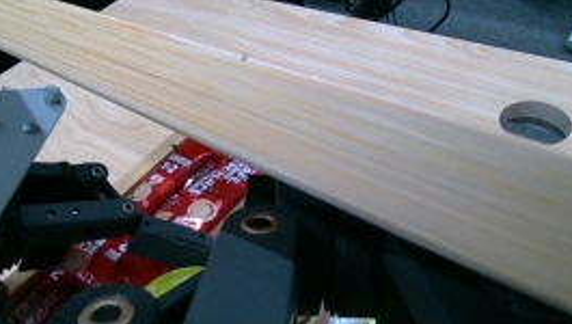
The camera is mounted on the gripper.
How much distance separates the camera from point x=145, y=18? 588 mm
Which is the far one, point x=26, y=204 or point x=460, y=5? point x=460, y=5
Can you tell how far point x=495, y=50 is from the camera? 426 mm
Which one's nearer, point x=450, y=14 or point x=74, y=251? point x=74, y=251
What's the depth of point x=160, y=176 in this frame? 277 mm
